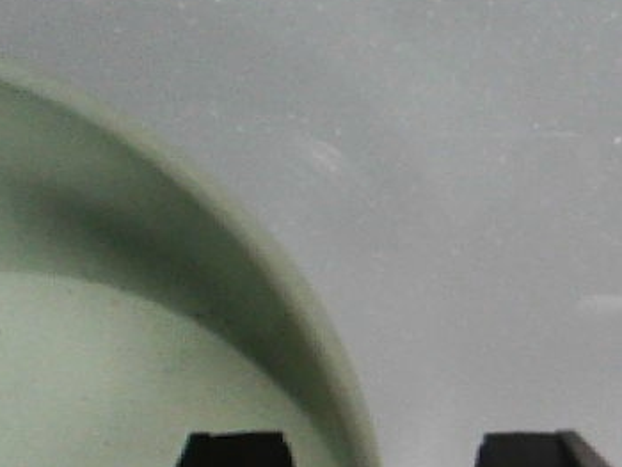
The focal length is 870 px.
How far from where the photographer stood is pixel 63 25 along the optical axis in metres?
0.173

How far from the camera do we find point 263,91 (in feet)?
0.544

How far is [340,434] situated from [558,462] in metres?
0.070

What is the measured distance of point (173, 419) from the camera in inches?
6.67

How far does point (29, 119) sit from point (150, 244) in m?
0.030

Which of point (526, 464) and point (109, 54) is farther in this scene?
point (109, 54)

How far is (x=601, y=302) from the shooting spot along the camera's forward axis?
156 mm

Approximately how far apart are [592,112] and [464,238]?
32 millimetres

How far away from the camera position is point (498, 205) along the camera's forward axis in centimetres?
15.9

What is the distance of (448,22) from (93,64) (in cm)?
6.8

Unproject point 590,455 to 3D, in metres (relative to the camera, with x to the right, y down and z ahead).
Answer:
(0.033, 0.026, 0.102)

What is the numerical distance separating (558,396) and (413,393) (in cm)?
2.7

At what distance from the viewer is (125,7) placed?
0.557ft

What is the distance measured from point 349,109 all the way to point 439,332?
0.148 feet

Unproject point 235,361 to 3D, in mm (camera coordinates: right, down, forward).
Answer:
(-14, 24, 167)

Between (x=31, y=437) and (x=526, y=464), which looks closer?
(x=526, y=464)

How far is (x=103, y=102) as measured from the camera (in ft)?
0.563

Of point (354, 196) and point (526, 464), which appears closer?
point (526, 464)

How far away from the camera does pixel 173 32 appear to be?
0.168 m

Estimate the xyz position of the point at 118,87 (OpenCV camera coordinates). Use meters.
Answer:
(-0.037, -0.028, 0.171)

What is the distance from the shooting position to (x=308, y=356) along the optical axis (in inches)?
6.59
